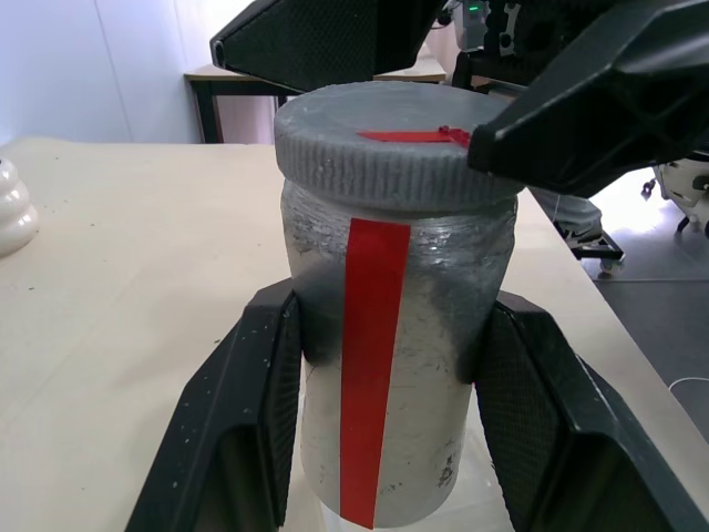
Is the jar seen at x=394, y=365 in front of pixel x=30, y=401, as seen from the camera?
Yes.
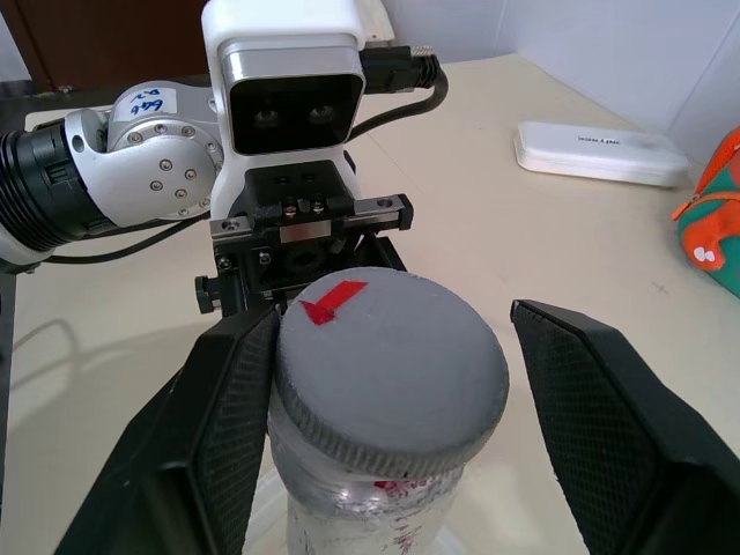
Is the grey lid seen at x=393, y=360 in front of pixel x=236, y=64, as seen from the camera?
Yes.
